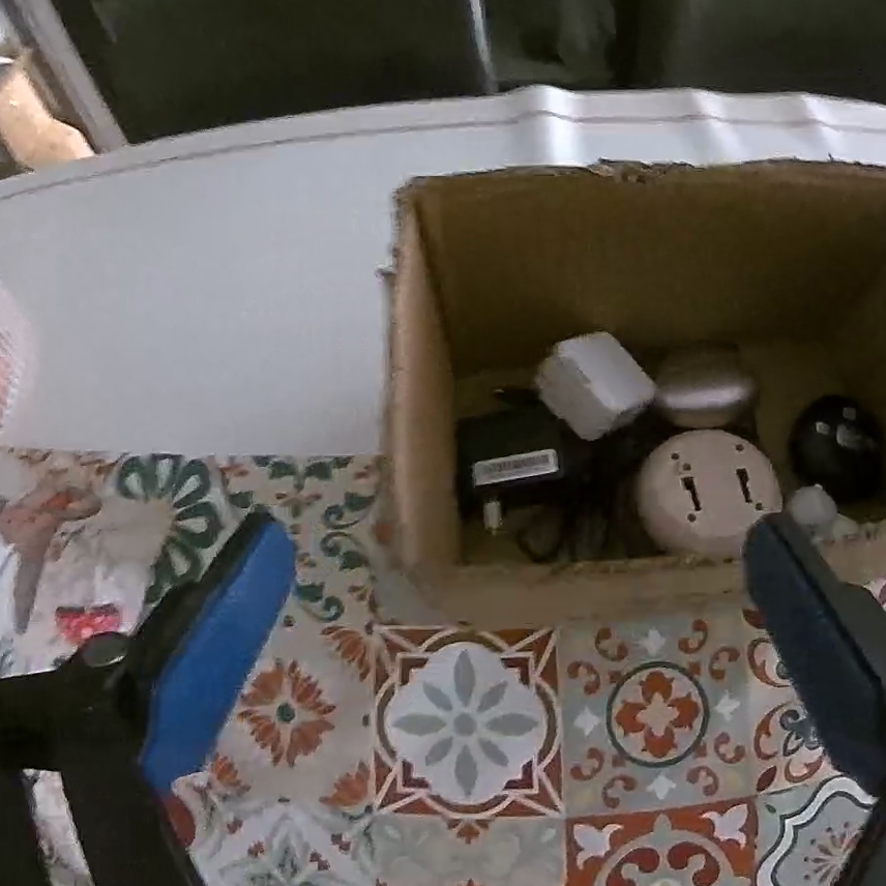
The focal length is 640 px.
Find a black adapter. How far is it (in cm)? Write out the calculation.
Location: (510, 465)
Edges: (506, 407), (531, 504)
Span in pixels = sqrt((531 - 506)**2 + (504 - 407)**2) = 100 px
Physical span ~ 4.9 cm
Distance from the camera = focal length * physical span / span in pixels = 640 * 4.9 / 100 = 31.4 cm
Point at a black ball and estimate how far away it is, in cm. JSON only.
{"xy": [836, 441], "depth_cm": 29.1}
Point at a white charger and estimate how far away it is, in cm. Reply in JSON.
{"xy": [593, 384], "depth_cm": 29.2}
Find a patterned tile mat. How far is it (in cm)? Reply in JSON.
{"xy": [474, 713], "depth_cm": 27.4}
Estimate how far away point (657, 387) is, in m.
0.315
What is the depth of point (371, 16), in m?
0.480
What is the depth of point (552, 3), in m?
1.459
